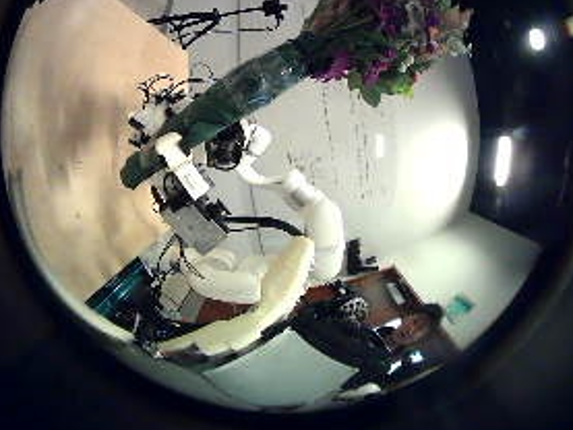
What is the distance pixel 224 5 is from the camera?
401mm

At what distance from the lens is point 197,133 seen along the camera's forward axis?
108 millimetres

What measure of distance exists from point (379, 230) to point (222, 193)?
1.397m

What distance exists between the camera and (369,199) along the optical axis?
1.260 m

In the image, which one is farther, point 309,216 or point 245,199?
point 245,199

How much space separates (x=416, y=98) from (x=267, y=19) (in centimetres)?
150.5

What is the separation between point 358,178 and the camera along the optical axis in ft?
3.852

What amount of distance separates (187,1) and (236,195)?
2016 mm

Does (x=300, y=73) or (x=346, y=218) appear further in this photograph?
(x=346, y=218)

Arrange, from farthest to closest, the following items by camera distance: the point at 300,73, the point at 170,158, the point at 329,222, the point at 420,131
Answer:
the point at 420,131 > the point at 329,222 > the point at 170,158 > the point at 300,73

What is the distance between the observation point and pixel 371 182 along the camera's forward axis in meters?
1.193

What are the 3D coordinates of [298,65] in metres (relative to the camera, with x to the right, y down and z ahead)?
(0.010, -0.098, 0.072)

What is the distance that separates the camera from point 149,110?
0.341ft

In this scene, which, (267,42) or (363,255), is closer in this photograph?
(267,42)

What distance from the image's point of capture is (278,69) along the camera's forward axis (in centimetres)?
7.1

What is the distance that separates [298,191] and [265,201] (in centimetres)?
90.7

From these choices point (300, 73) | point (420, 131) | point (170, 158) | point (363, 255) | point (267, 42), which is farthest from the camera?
point (363, 255)

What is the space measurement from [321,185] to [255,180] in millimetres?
852

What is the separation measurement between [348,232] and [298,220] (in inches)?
17.24

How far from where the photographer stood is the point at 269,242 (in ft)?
4.903

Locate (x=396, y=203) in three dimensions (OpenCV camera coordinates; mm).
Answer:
(960, 0, 1297)

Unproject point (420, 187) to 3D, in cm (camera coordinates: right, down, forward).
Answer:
(124.2, -9.4, 123.1)

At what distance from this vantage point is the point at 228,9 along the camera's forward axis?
1.426 feet
